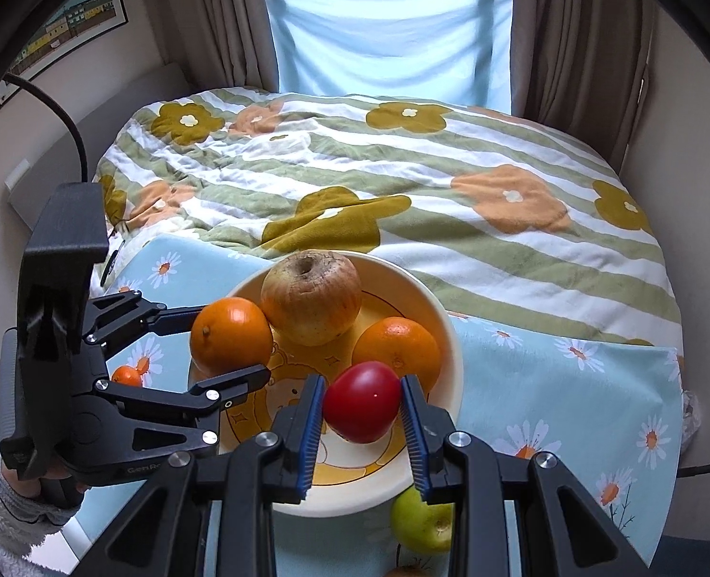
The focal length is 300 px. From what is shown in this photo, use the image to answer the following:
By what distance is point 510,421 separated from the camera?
0.18 m

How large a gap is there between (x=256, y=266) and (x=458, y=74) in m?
1.29

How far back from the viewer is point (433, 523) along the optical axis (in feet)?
0.38

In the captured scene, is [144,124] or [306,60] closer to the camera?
[144,124]

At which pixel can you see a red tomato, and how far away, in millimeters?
(362, 401), 98 millimeters

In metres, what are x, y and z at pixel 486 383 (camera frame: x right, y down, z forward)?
(0.101, 0.071, 0.200)

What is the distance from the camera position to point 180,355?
24.4 centimetres

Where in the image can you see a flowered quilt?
(406, 185)

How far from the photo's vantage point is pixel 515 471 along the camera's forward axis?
0.06 meters

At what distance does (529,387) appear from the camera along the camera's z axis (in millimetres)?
192

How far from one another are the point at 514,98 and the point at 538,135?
365 mm

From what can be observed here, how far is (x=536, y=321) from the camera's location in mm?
408

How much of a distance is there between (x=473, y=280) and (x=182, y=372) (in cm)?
44.5

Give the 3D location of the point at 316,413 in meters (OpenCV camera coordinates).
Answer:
(-0.013, 0.041, 0.089)

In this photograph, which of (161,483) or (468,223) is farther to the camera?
(468,223)

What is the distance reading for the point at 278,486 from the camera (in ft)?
0.19

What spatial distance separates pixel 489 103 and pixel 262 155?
103.6cm

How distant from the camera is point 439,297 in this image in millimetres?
458
